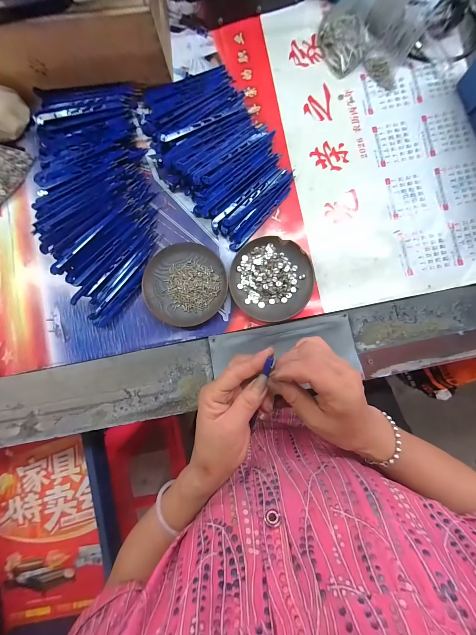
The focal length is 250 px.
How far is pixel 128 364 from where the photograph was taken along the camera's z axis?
361mm

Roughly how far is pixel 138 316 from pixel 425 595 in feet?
1.27

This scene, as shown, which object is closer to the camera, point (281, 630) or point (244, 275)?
point (281, 630)

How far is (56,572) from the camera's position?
20.55 inches

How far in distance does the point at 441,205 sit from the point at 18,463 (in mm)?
899

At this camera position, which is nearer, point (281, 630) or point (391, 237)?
point (281, 630)

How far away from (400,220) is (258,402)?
327mm

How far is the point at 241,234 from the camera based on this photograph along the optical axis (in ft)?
1.19

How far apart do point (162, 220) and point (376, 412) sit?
37.4 centimetres

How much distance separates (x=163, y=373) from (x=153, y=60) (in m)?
0.43

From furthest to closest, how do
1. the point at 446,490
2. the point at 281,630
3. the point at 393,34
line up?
1. the point at 393,34
2. the point at 446,490
3. the point at 281,630

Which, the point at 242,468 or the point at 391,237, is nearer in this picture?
the point at 242,468

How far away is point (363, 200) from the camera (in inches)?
14.28

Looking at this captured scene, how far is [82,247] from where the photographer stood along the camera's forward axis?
0.34 m

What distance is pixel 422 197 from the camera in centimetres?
36.0

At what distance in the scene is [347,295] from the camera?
35.4 cm

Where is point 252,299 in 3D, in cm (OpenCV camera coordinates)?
(2.1, -2.5, 35.1)

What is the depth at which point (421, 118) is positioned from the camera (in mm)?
364

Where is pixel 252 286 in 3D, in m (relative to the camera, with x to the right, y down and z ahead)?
(0.020, -0.043, 0.351)

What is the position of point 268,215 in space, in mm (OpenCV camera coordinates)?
(45, -148, 367)

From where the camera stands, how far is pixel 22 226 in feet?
1.25

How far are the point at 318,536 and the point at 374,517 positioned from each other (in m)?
0.05

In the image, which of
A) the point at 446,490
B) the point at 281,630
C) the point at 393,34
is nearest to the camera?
the point at 281,630
